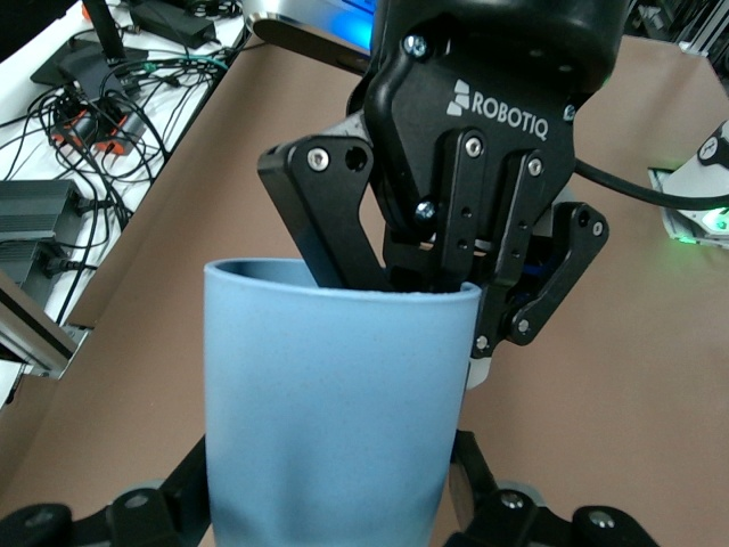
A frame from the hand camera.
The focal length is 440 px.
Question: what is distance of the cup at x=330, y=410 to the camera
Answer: 10.0 cm

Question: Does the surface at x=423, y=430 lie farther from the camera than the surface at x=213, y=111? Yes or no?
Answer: no

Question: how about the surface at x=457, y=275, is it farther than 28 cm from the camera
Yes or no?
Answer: no

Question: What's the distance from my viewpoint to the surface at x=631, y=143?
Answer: 95.4 cm

